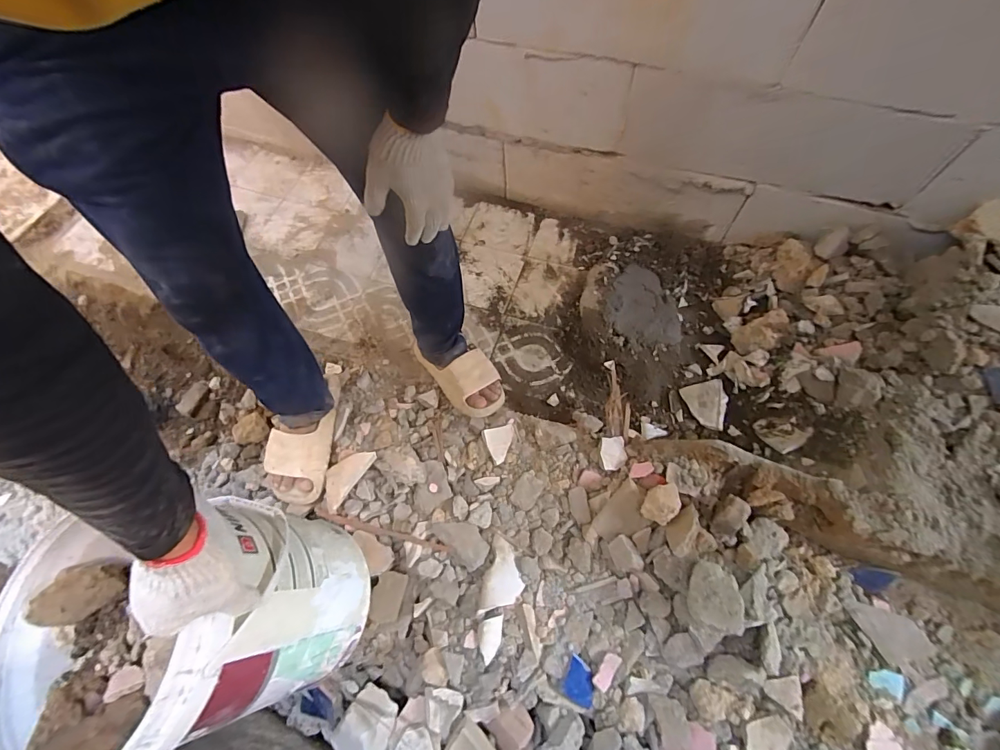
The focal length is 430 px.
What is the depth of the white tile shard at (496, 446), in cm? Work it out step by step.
Endpoints: (490, 428), (500, 464)
Actual span ≈ 7.5 cm
Span in pixels = sqrt((500 - 490)^2 + (464 - 428)^2) = 37 px
Depth = focal length * actual span / span in pixels = 430 * 7.5 / 37 = 87.2 cm
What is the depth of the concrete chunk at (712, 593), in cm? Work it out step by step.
Endpoints: (715, 563), (715, 631)
Actual span ≈ 10.5 cm
Span in pixels = 631 - 563 = 68 px
Depth = focal length * actual span / span in pixels = 430 * 10.5 / 68 = 66.4 cm
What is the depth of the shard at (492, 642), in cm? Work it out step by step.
Endpoints: (491, 616), (487, 666)
Actual span ≈ 8.4 cm
Span in pixels = sqrt((491 - 487)^2 + (666 - 616)^2) = 50 px
Depth = focal length * actual span / span in pixels = 430 * 8.4 / 50 = 72.2 cm
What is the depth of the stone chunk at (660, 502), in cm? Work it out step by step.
Endpoints: (662, 484), (662, 526)
Actual span ≈ 7.0 cm
Span in pixels = 526 - 484 = 42 px
Depth = focal length * actual span / span in pixels = 430 * 7.0 / 42 = 71.7 cm
